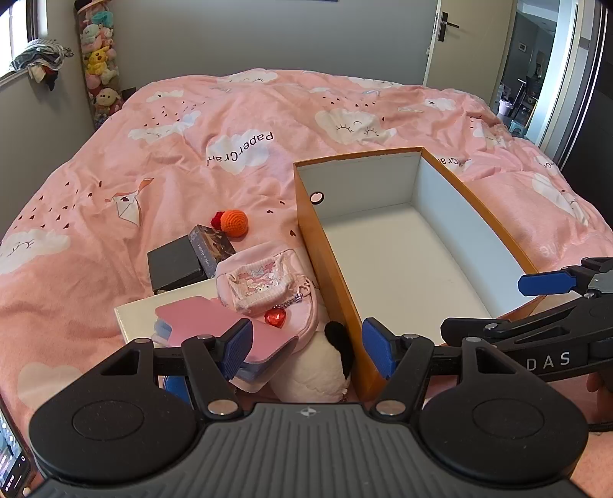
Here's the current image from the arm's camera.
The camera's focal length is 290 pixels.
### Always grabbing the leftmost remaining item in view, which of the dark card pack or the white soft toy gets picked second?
the white soft toy

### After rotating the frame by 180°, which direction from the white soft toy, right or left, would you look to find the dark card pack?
right

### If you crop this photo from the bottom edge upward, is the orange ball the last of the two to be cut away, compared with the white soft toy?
yes

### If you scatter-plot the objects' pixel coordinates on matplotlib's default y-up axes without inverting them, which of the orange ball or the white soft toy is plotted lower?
the orange ball

